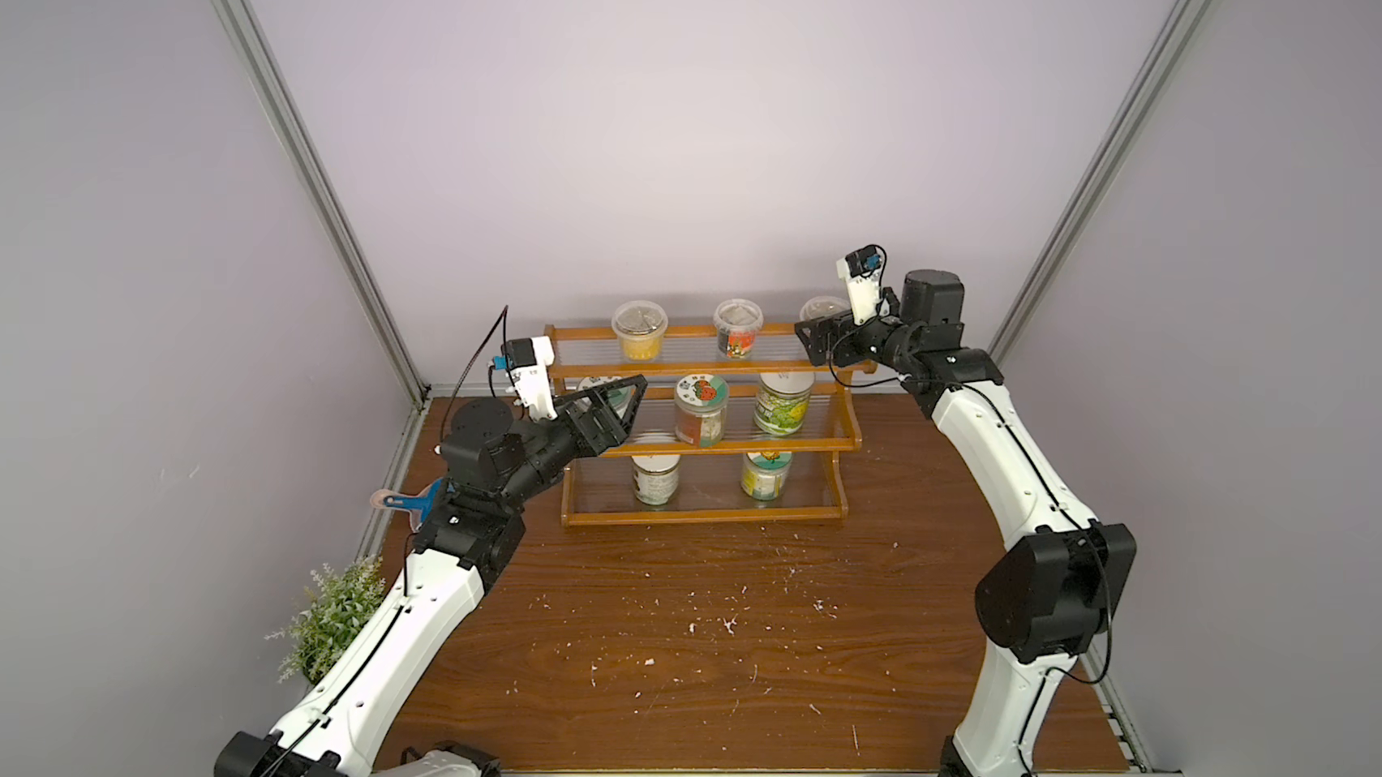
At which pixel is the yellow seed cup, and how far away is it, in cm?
(639, 324), 83.7 cm
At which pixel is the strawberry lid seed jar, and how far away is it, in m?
(701, 398), 0.888 m
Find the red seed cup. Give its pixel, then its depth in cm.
(737, 320), 84.1 cm
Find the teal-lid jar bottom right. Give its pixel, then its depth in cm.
(764, 476), 99.7 cm
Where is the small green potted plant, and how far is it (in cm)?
(339, 598), 75.7 cm
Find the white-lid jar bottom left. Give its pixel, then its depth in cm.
(655, 475), 96.8 cm
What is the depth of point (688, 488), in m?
1.071
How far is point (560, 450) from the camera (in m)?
0.623
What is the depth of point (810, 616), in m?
0.921
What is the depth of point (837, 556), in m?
0.987
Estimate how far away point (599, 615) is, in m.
0.930
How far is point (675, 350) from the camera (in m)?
0.894
